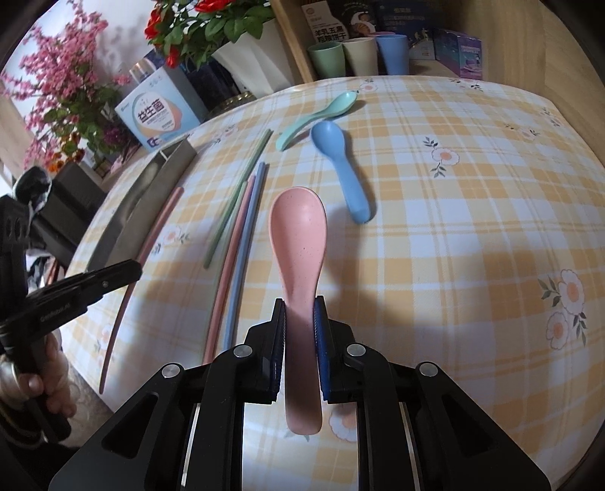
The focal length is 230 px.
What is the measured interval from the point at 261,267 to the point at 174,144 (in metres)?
0.353

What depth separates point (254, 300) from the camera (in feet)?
0.565

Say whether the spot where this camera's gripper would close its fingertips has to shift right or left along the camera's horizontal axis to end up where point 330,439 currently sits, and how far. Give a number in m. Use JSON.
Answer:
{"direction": "right", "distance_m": 0.018}

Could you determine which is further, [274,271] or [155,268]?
[155,268]

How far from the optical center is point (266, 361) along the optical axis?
0.075 meters

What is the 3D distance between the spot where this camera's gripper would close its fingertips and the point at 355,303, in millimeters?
40

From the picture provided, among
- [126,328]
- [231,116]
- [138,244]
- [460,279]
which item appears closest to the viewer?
[460,279]

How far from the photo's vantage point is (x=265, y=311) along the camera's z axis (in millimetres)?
165

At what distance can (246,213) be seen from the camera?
0.226 meters

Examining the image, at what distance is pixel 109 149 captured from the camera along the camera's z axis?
2.594 feet

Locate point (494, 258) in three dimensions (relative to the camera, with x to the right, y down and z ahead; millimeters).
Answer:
(141, 5, 124)

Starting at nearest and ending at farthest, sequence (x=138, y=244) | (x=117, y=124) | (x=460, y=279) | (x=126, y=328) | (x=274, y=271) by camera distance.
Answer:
(x=460, y=279)
(x=274, y=271)
(x=126, y=328)
(x=138, y=244)
(x=117, y=124)

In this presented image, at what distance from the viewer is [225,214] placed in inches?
9.29

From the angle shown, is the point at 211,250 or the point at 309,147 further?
the point at 309,147

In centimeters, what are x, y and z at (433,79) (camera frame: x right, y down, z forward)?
(25.5, -32.5, 29.6)

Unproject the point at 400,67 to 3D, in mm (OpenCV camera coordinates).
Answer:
(219, -396, 350)

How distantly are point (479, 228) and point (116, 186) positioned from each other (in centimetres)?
84.2

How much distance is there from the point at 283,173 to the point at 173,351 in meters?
0.211

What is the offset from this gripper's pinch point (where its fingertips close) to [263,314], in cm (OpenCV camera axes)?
(-2.6, 1.0, 3.5)

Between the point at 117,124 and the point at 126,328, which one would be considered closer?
the point at 126,328

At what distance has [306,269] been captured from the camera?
128mm

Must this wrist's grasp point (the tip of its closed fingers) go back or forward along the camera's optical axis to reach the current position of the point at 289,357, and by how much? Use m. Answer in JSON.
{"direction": "back", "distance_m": 0.027}

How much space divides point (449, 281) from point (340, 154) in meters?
0.149

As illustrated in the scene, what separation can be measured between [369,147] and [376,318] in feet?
0.598

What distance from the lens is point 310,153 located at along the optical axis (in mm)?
253

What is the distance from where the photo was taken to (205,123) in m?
0.486

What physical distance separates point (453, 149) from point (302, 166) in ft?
0.554
